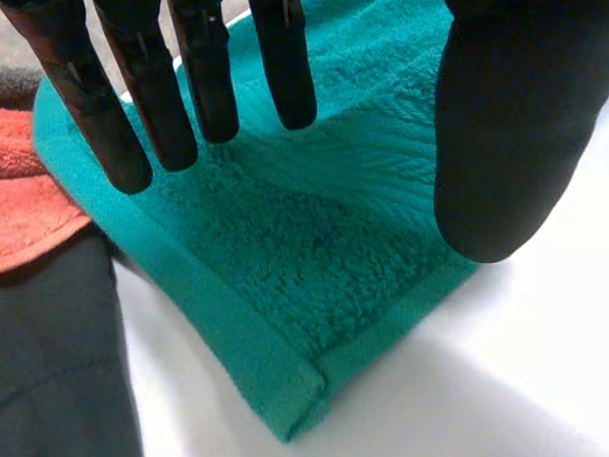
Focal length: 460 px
1. Depth of the spot at (15, 447) from the viewer (cm)?
The spot at (15, 447) appears at a camera distance of 11.3 centimetres.
2. Find which of the spot at (119, 269) and the spot at (50, 421) lies farther from the camera.
Ranking the spot at (119, 269) and the spot at (50, 421) by depth, the farther comes out as the spot at (119, 269).
3. Which object lies further away from the lens, the spot at (98, 298) or the spot at (18, 43)?
Looking at the spot at (98, 298) and the spot at (18, 43), the one further back is the spot at (18, 43).
4. For this image, determine the depth of the spot at (144, 275). Give it in cm.
In this image, the depth of the spot at (144, 275) is roughly 17.9 centimetres.
5. From the camera, how far is the spot at (1, 20) (cm)?
In camera coordinates, the spot at (1, 20) has a depth of 49.5 centimetres.
6. What distance separates the spot at (50, 421) from the spot at (98, 298) (cm)?
The spot at (98, 298) lies at a distance from the spot at (50, 421) of about 5.5 centimetres.
7. how far between the spot at (1, 20) and the spot at (144, 275)
Give it in cm.
Measured point to point, the spot at (1, 20) and the spot at (144, 275) are 49.2 centimetres apart.
